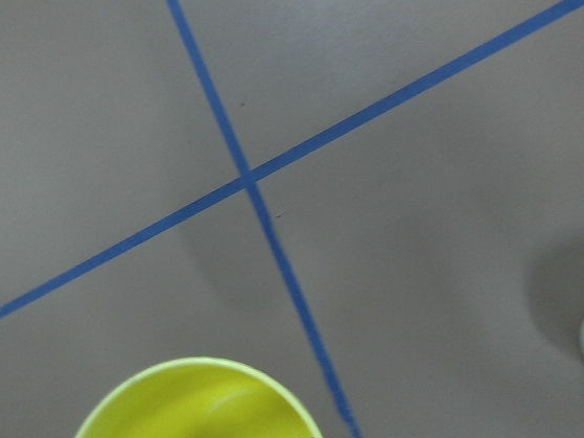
real distance point (140, 122) to point (388, 236) (millimetres): 233
point (388, 236) distance to camera (millimetres): 364
range to point (43, 56) (millimetres): 443
